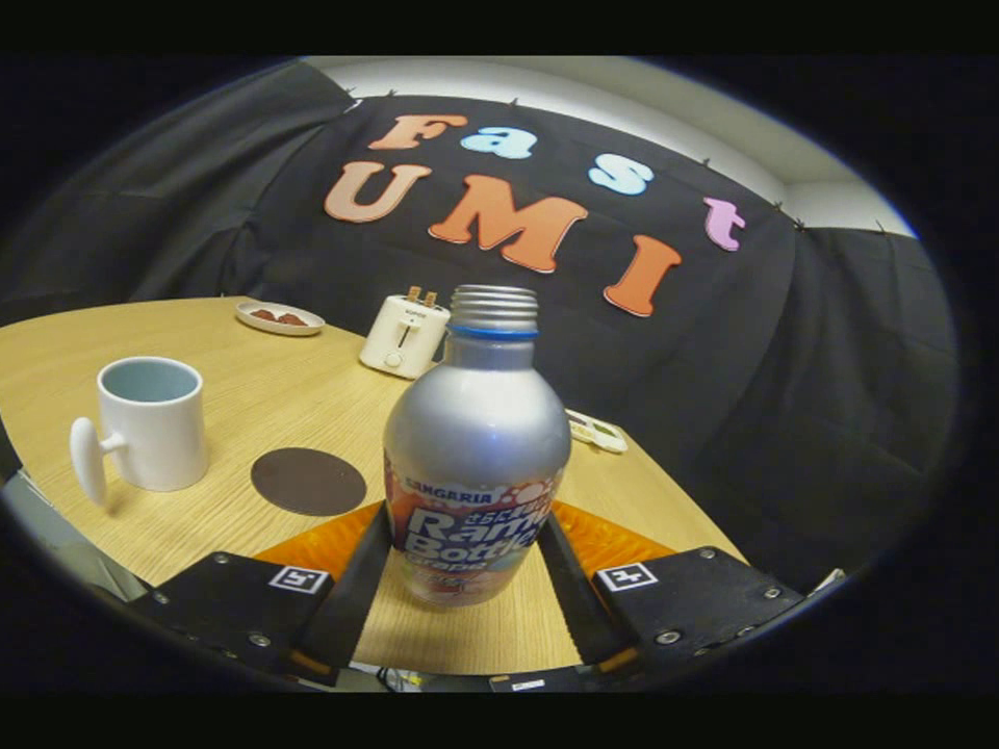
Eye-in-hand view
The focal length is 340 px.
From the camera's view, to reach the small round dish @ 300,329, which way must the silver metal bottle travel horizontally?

left

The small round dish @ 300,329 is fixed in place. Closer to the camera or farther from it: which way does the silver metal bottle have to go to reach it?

farther

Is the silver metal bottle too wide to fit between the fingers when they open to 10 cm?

no

